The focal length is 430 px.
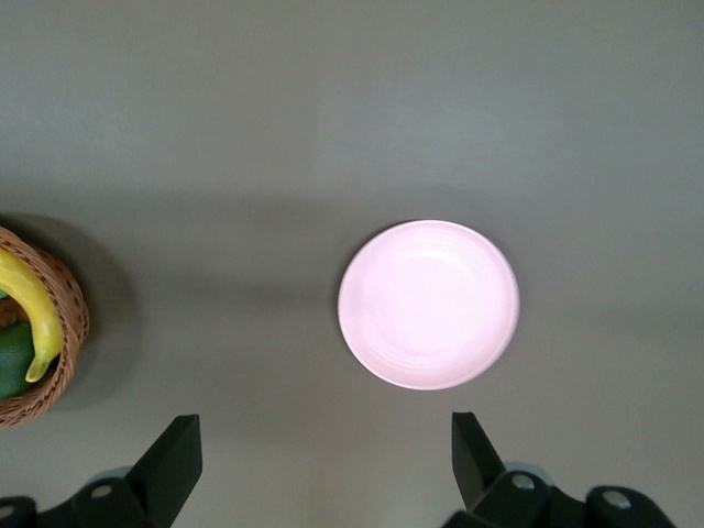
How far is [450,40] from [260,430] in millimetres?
505

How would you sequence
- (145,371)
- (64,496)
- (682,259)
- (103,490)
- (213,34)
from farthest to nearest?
1. (64,496)
2. (145,371)
3. (682,259)
4. (213,34)
5. (103,490)

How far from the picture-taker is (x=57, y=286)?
1.461ft

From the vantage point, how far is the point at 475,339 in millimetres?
492

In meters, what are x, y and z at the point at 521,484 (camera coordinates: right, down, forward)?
(0.040, 0.053, 0.102)

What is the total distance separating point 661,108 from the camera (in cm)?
44.2

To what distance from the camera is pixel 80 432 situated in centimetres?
55.1

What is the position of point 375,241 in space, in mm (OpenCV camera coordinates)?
(23, -27, 468)

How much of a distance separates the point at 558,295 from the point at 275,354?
13.42 inches

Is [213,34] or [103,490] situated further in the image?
[213,34]

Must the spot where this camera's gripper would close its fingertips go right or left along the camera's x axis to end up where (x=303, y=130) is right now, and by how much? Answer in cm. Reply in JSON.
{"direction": "left", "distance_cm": 4.5}

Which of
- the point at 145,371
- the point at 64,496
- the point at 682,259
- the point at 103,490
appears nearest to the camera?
the point at 103,490

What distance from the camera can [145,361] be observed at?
52.6cm

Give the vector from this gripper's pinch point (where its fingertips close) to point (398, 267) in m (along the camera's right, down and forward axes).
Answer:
(0.060, -0.057, 0.315)

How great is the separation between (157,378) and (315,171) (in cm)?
32.5

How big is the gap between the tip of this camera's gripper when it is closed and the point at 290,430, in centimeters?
41.1

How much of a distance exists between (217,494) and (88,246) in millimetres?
358

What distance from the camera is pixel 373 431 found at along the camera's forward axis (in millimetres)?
537

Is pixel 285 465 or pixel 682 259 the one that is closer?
pixel 682 259

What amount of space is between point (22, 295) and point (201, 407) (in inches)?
9.23

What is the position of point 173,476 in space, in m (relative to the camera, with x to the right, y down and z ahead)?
(-0.054, 0.063, 0.125)

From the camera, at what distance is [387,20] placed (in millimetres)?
432

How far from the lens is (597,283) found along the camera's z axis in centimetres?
48.6

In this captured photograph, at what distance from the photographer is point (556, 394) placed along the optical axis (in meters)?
0.518

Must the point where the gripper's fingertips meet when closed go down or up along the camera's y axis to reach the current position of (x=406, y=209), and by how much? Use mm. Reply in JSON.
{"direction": "up", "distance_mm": 122}

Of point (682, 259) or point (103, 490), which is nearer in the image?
point (103, 490)

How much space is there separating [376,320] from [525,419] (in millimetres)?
229
